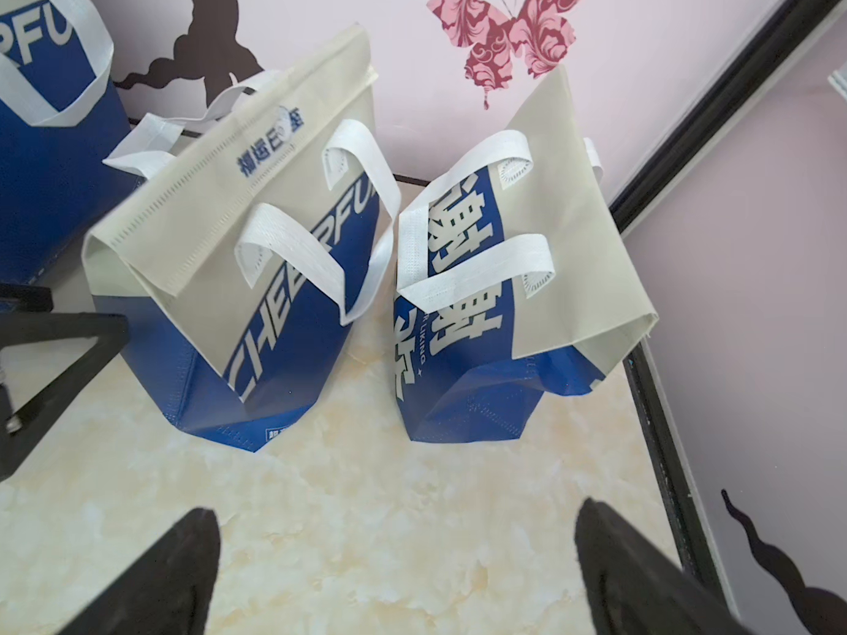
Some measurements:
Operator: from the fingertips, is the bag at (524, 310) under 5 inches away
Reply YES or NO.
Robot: NO
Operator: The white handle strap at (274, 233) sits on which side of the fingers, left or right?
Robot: left
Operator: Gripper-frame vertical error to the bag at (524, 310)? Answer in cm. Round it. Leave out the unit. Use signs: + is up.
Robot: -4
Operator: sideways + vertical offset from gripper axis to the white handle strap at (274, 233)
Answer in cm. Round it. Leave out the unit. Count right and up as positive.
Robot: -6, 2
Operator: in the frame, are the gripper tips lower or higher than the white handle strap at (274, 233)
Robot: lower
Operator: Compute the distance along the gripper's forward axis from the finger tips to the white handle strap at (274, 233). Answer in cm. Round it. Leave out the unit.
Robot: 13
